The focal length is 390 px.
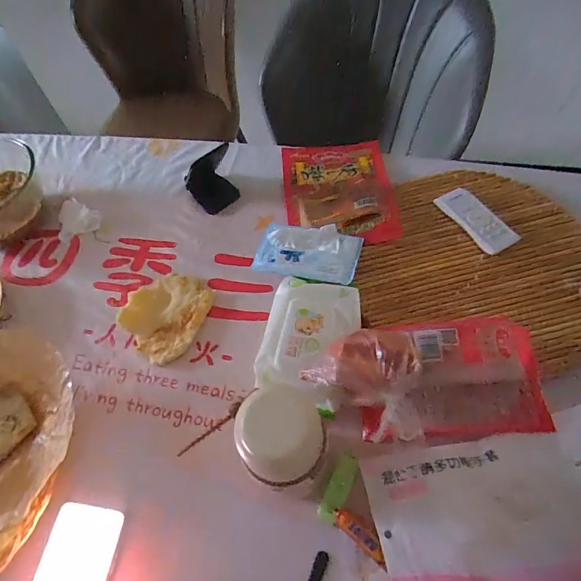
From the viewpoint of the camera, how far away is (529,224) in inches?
23.68

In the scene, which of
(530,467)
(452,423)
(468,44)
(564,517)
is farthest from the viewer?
(468,44)

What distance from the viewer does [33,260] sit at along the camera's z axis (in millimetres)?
630

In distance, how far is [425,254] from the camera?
0.581 metres

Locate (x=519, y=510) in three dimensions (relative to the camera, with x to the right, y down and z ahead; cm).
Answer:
(22.1, 21.2, 37.3)

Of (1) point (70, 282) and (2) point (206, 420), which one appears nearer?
(2) point (206, 420)

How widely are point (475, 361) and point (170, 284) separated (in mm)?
428

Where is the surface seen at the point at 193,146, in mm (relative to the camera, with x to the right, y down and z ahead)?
(-188, -278, 749)

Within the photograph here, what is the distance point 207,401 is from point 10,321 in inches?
12.80

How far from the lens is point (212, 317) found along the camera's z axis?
557 millimetres

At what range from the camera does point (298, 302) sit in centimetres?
50.2

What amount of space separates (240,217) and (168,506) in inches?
17.28

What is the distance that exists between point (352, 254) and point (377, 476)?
11.58 inches

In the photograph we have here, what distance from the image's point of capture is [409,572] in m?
0.368

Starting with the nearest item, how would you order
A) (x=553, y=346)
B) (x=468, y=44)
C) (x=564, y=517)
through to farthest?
(x=564, y=517), (x=553, y=346), (x=468, y=44)

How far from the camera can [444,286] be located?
55.2 centimetres

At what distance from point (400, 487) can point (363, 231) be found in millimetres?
352

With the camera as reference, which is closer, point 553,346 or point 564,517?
point 564,517

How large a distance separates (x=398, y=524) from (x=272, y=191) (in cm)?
52.9

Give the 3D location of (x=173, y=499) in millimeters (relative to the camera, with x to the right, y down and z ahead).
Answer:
(-140, 251, 465)

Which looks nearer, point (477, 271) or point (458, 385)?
point (458, 385)

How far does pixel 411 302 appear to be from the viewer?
0.543m

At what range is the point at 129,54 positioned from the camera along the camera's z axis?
1145 millimetres
